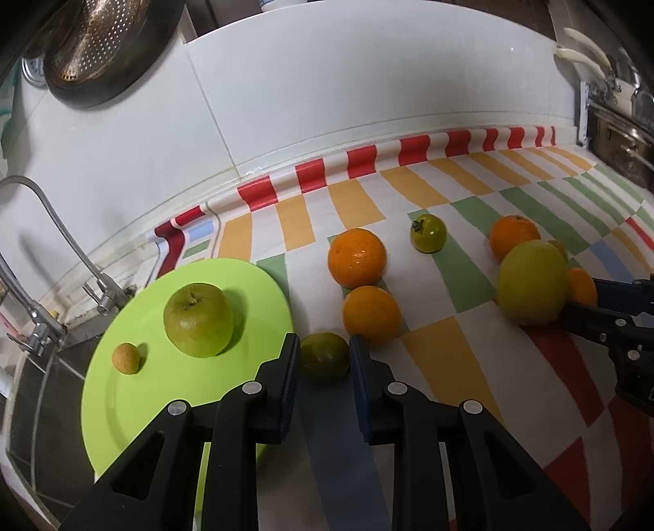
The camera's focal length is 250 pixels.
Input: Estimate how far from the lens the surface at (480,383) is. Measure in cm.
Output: 10.6 centimetres
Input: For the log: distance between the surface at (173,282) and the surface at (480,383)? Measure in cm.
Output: 26.2 centimetres
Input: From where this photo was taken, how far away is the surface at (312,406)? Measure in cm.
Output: 12.4 centimetres
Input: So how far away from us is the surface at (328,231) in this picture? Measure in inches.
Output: 9.2 inches
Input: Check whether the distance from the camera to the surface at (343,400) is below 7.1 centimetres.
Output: No
